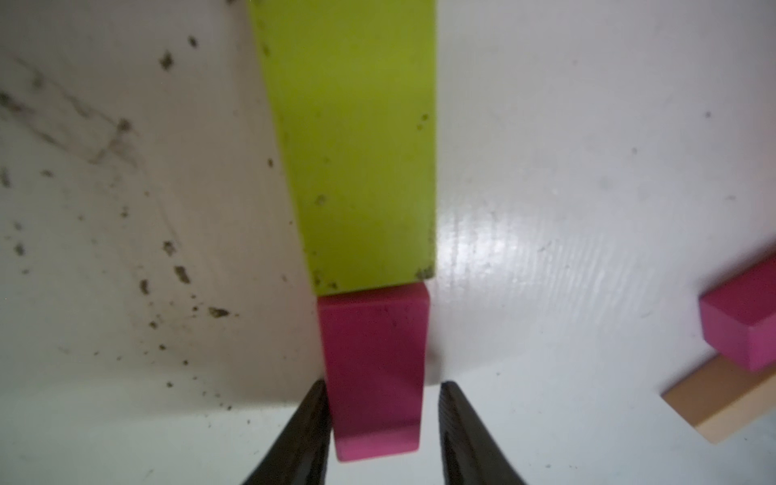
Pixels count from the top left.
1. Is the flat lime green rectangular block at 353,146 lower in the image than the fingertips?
No
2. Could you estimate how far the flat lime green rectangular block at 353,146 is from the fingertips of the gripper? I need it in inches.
Approximately 3.2 inches
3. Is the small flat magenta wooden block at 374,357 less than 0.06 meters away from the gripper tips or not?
Yes
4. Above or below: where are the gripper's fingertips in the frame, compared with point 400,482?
Above
